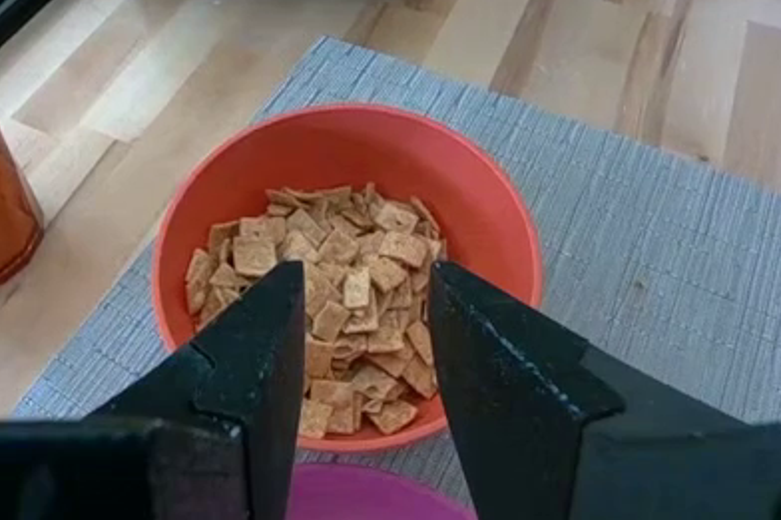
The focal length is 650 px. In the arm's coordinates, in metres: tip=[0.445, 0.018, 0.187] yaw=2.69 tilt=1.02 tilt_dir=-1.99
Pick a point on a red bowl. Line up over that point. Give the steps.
Red bowl: pixel (331, 146)
Spot straight below the gripper: (360, 507)
Offset right in the image ≈ -0.007 m
Offset up in the image ≈ 0.149 m
Image right, in the arm's axes = (cos(yaw), sin(yaw)) = (cos(2.69), sin(2.69)) = (-0.900, 0.436)
Image up, in the arm's axes = (-sin(yaw), cos(yaw)) = (-0.436, -0.900)
Move = offset right × image right + offset up × image up = -0.007 × (-0.900, 0.436) + 0.149 × (-0.436, -0.900) = (-0.059, -0.137) m
Goal = tip + move = (0.445, 0.018) + (-0.059, -0.137) = (0.386, -0.119) m
Distance to move = √((-0.059)² + (-0.137)²) = 0.149 m
Lined up before moving (within 0.02 m)? 0.149 ≥ 0.02, so no
